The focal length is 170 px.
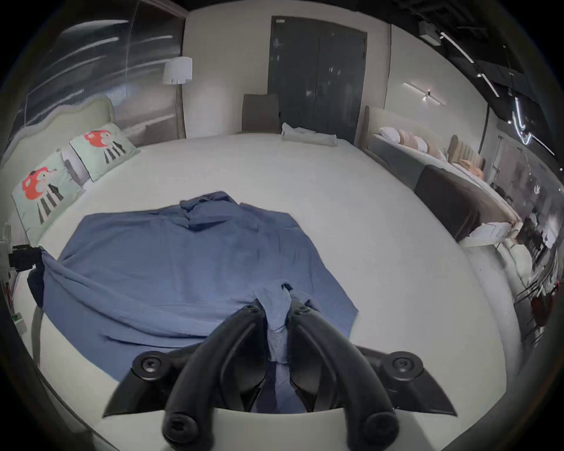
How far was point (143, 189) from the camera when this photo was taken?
1.243 ft

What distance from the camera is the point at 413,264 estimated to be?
225 millimetres

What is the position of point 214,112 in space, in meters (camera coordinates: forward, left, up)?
(2.013, 1.016, 1.720)

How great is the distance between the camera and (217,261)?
207mm

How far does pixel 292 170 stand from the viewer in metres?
0.482

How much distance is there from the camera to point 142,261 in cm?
19.8

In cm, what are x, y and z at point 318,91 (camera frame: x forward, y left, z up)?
(193.2, -54.8, 201.5)

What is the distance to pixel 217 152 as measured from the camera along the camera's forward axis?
628 millimetres

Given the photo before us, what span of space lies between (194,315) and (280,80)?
2778 millimetres

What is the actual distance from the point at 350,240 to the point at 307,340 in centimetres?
22.4

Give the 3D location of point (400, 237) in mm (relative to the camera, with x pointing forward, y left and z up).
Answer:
(278, -235, -22)

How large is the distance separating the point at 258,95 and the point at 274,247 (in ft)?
5.900

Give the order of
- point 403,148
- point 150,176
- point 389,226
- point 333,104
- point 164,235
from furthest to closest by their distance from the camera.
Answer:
1. point 333,104
2. point 403,148
3. point 150,176
4. point 389,226
5. point 164,235

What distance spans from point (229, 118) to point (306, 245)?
2627 mm

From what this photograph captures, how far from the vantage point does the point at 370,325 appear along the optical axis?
15.6 cm

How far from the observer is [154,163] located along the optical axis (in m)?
0.576

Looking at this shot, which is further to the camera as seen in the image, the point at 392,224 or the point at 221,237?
the point at 392,224

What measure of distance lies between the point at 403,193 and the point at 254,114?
1.597m

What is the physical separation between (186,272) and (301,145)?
2.483 feet

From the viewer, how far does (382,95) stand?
6.038 ft

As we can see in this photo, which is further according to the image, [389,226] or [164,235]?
[389,226]

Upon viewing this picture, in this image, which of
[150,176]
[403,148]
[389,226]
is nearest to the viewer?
[389,226]

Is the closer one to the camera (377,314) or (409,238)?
(377,314)
